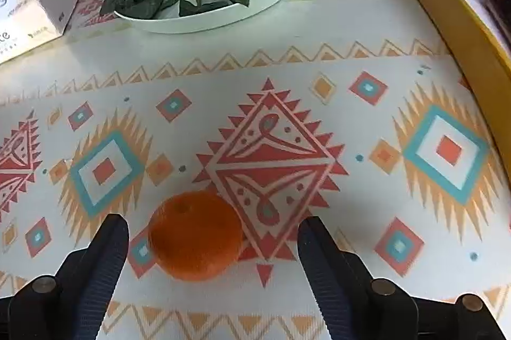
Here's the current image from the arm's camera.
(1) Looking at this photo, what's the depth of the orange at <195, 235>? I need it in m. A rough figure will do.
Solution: The depth is 0.11 m.
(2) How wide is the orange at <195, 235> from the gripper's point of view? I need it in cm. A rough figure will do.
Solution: About 3 cm.
